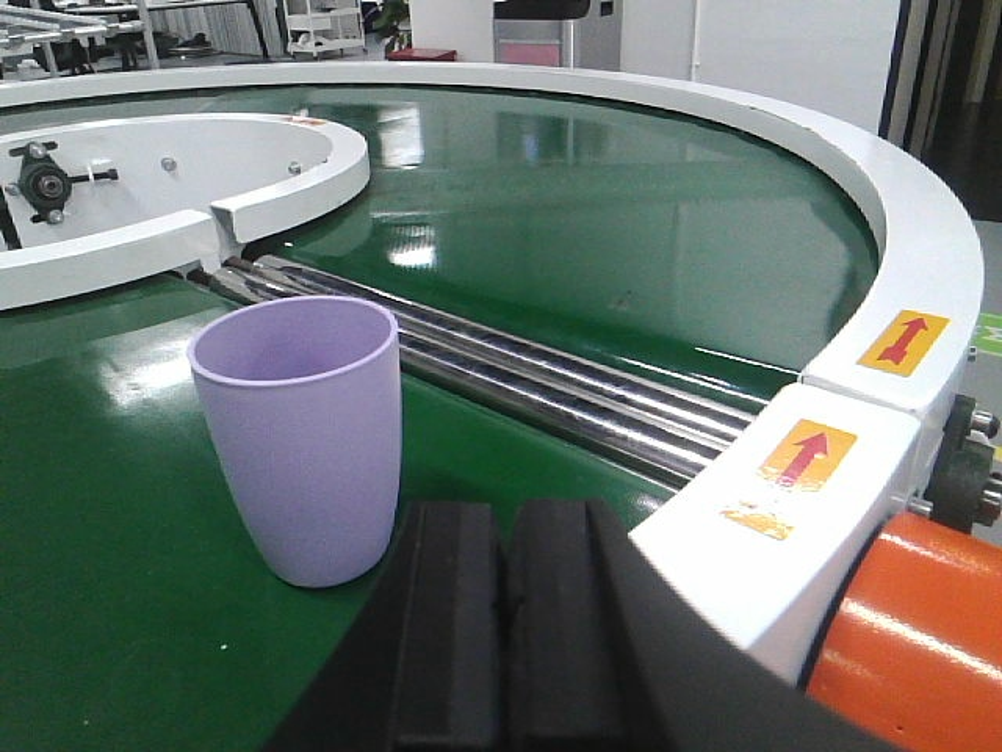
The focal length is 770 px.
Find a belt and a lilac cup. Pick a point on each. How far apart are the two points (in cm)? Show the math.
Belt: pixel (94, 596), depth ≈ 31.6 cm
Lilac cup: pixel (299, 441), depth ≈ 27.0 cm
Difference in the image plane ≈ 11.7 cm
Depth difference = 31.6 - 27.0 = 4.6 cm
Straight-line distance = √(difference in the image plane² + depth difference²) = √(11.7² + 4.6²) = 12.6 cm
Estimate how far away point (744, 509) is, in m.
0.289
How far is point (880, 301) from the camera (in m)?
0.447
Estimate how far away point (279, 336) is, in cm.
32.5
